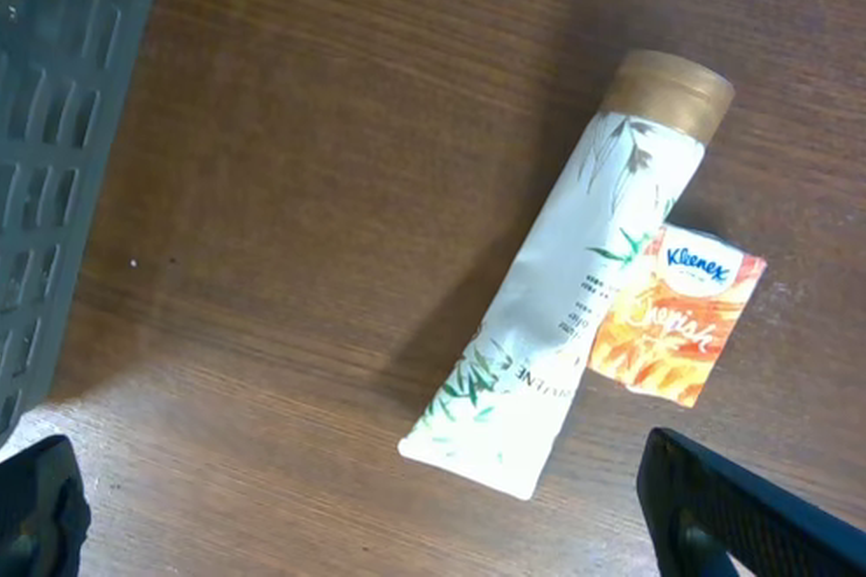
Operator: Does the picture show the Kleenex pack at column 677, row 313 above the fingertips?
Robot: yes
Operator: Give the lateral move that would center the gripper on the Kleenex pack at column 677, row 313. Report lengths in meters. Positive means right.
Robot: 0.142
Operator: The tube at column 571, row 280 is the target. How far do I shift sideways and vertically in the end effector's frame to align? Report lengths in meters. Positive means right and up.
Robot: 0.093, -0.046
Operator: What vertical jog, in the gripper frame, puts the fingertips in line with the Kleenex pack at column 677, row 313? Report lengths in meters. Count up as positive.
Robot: -0.061
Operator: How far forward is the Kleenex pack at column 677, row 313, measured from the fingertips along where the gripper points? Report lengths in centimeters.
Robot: 14.9
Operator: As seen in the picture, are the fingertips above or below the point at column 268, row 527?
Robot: above
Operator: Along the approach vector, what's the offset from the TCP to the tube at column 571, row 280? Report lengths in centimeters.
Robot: 15.3
